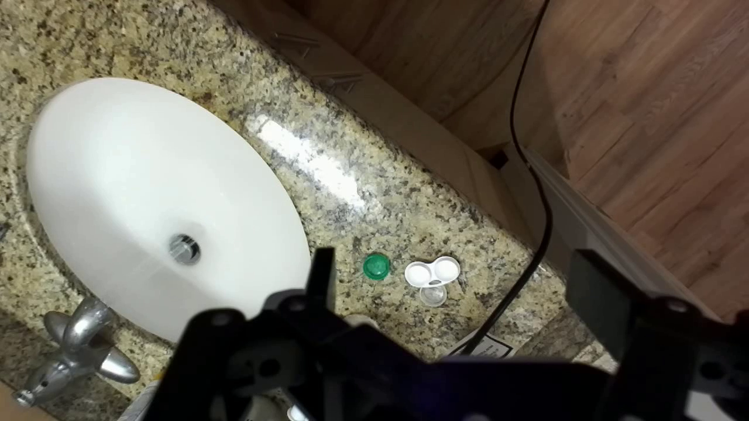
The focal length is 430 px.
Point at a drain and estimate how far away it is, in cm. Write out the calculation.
Location: (185, 248)
Edges: (169, 249), (199, 249)
Size in the image = 199 - 169 = 30 px
True size ≈ 3.9 cm
Depth = focal length · true size / size in the image = 430 · 3.9 / 30 = 55.9 cm
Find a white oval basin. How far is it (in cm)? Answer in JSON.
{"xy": [146, 152], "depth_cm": 51.9}
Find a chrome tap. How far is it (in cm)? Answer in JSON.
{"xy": [81, 345], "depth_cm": 56.4}
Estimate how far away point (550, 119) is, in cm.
121.0
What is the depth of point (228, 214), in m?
0.53
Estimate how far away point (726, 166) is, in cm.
117.3
